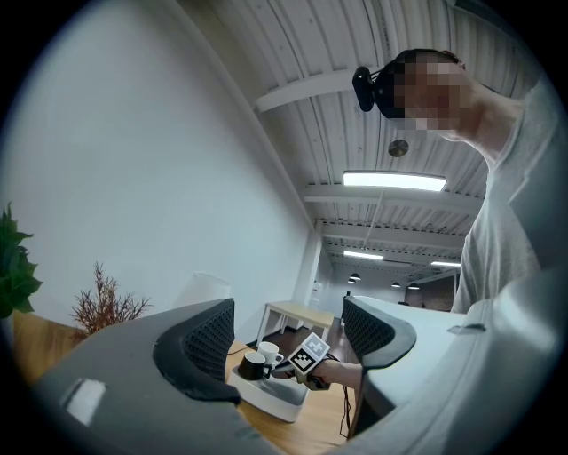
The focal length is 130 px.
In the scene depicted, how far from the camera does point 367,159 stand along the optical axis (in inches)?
61.08

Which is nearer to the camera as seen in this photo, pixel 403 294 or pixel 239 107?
pixel 239 107

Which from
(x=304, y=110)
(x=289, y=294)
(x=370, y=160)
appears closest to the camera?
(x=304, y=110)

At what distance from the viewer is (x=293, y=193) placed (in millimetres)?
2156

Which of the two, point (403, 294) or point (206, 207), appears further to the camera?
point (403, 294)

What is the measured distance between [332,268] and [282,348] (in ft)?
11.877

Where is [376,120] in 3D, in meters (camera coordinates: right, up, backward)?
(1.007, 1.176, -1.062)

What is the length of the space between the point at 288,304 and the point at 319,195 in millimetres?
2005

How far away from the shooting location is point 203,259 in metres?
1.058

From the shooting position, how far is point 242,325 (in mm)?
1488

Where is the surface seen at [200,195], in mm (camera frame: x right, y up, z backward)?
(-705, 269, -991)

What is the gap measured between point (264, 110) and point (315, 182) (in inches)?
57.36

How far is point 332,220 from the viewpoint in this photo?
3288 millimetres

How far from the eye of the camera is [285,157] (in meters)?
1.724

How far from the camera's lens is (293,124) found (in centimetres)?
146.1

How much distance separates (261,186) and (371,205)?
210.9 centimetres

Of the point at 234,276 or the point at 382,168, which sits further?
the point at 382,168

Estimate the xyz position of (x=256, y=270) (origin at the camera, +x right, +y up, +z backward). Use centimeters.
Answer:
(-36.7, -56.8, -168.9)

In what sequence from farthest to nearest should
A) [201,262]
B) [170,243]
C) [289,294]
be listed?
[289,294], [201,262], [170,243]

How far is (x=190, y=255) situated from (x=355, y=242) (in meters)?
4.073

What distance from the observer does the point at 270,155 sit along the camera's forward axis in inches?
64.85

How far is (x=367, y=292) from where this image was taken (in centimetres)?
404.0

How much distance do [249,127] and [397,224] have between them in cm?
337.1
